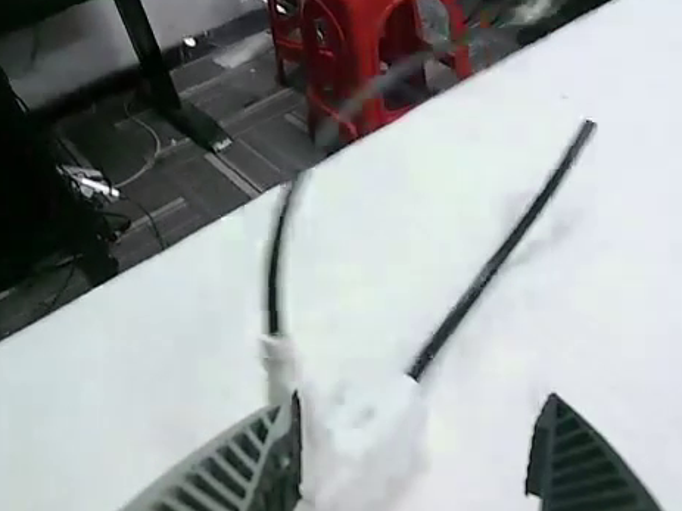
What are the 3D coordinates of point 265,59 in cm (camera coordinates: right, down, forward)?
(-22.8, -59.2, 205.0)

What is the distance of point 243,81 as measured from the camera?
1.977 m

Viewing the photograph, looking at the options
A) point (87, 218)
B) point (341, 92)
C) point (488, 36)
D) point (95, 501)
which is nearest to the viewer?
point (95, 501)

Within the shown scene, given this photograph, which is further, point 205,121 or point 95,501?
point 205,121

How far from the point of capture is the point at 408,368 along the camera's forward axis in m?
0.239

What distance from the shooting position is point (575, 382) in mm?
222

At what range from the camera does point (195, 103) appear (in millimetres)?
1937

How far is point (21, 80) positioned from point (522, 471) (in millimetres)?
1993

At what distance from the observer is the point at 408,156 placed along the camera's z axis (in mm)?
332

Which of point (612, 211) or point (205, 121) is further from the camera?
point (205, 121)

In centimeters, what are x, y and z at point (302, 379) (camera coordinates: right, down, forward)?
(-1.4, 4.6, 24.5)

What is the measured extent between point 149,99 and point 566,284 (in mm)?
1920

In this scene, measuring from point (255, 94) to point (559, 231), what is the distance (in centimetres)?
172.8

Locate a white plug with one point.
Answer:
[358, 427]

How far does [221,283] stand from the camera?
290 mm

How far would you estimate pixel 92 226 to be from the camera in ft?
4.432

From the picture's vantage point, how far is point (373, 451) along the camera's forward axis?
20.6 cm

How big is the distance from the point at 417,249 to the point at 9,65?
1.881 meters
